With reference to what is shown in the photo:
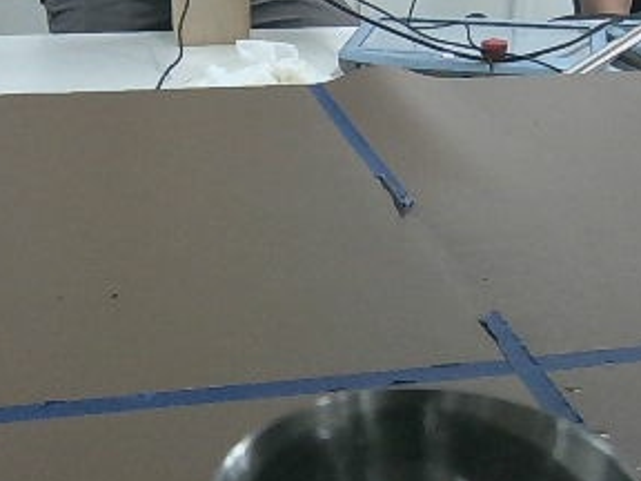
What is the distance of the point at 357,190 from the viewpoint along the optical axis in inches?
21.20

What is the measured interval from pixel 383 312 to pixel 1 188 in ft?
0.769

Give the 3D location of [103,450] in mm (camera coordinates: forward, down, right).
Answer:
(323, 66, -68)

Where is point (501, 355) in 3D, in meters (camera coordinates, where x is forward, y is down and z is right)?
(0.382, 0.043, 0.067)

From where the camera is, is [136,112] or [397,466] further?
[136,112]

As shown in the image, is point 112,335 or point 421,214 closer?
point 112,335

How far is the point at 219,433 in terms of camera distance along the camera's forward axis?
0.333 meters

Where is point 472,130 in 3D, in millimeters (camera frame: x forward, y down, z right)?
(640, -68, 94)

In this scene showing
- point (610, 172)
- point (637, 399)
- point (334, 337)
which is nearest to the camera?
point (637, 399)

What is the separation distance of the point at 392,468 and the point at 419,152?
0.436 m

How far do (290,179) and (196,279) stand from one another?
5.20 inches

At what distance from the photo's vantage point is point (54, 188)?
1.764ft

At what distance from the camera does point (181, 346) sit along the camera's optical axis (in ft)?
1.264

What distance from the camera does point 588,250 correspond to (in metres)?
0.472

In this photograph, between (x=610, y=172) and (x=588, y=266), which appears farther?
(x=610, y=172)

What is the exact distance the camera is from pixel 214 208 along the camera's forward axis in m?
0.513

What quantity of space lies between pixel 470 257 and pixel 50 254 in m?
0.187

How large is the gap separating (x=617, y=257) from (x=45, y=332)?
0.250m

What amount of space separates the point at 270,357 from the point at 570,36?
0.951 meters

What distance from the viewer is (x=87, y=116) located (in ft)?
2.156

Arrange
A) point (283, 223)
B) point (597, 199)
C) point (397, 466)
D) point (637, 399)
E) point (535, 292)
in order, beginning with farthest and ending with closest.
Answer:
point (597, 199)
point (283, 223)
point (535, 292)
point (637, 399)
point (397, 466)

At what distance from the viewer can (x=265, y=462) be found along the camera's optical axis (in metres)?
0.170

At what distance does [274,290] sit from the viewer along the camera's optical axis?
430 millimetres
